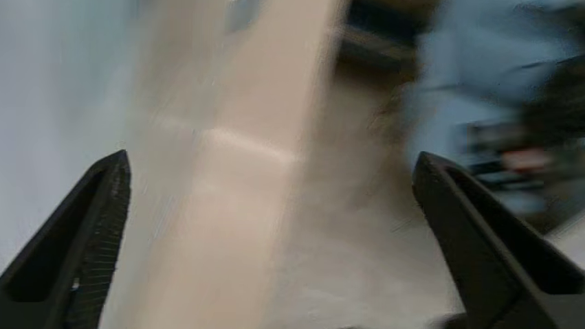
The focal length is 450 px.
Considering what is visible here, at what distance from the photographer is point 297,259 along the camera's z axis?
57.19 inches

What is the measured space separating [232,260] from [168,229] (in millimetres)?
66

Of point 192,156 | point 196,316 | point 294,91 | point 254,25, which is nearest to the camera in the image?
point 196,316

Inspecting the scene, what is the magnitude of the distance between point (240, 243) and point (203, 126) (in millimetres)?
158

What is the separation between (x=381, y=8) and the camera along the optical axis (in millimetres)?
1857

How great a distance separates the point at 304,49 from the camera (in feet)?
2.24

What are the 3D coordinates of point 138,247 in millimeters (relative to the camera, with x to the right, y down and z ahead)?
(-138, 74, 387)

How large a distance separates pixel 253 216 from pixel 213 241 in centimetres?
5.3

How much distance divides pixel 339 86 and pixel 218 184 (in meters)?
1.71

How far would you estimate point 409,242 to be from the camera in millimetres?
1693

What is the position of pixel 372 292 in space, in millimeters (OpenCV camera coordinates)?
(260, 423, 1506)

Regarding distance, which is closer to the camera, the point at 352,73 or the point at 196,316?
the point at 196,316

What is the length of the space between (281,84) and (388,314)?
1.10 meters

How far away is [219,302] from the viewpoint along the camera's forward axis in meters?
0.38

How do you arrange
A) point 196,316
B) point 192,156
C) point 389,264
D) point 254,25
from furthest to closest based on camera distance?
point 389,264 > point 254,25 > point 192,156 > point 196,316

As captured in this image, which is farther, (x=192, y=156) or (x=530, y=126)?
(x=530, y=126)

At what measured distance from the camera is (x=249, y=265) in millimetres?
413

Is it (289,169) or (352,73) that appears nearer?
(289,169)

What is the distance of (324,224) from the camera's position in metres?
1.59

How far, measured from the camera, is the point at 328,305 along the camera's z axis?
1.41 metres

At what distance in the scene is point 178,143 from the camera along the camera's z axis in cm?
48.5

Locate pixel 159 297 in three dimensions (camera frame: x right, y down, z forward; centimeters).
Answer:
(-11.2, 11.2, 36.4)

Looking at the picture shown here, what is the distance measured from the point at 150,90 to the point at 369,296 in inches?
47.12
